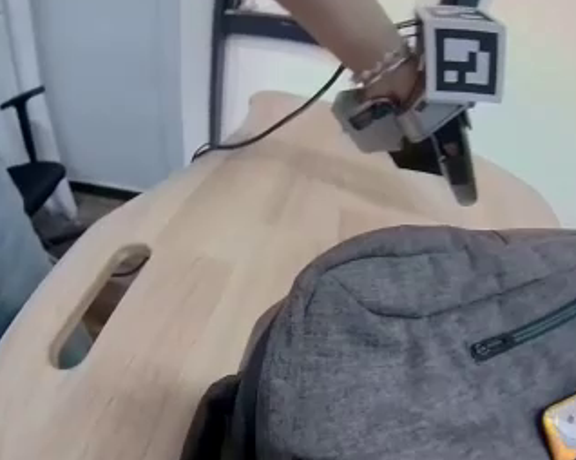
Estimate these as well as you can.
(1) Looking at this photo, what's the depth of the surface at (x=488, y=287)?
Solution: The surface at (x=488, y=287) sits about 18.5 centimeters away.
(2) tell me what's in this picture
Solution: a grey backpack with a zip pocket sits on a pale wooden tabletop while a person's arm holds a device with a square black and white marker over the far side.
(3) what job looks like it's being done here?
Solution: it looks like someone is using a hand-held gripper to do something with a backpack, though the exact task isn't clear.
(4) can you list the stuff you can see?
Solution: there's a grey backpack, a light wooden table with a slot cut in it, an arm with a bracelet, a gripper device with a black and white marker, a black cable and part of a black chair.
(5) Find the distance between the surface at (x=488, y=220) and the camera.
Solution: Roughly 39.2 centimeters from the viewpoint.
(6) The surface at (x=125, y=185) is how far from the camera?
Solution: About 155.2 centimeters from the camera.
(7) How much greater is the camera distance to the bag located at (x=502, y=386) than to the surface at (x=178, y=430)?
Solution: 2.4 centimeters more distance.
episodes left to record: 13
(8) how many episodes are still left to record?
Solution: 13 episodes
